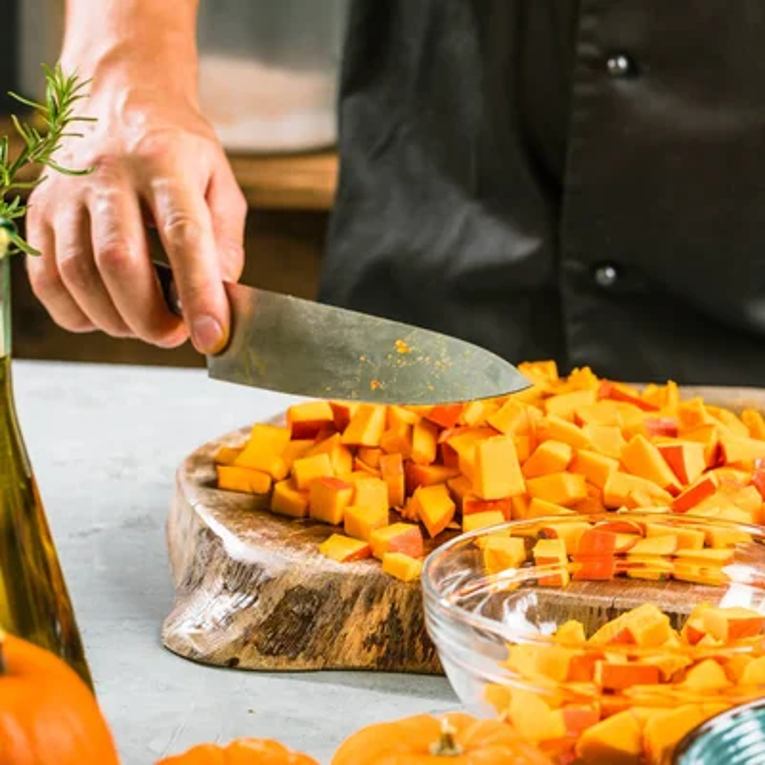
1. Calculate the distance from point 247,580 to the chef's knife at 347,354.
The segment joining point 247,580 and the chef's knife at 347,354 has a length of 0.127 m.
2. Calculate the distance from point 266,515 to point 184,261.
The segment joining point 266,515 and point 184,261 has a length of 0.136 m.
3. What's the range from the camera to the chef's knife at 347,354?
The z-distance from the camera to the chef's knife at 347,354 is 1.122 m.
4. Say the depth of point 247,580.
The camera depth at point 247,580 is 1.071 m.
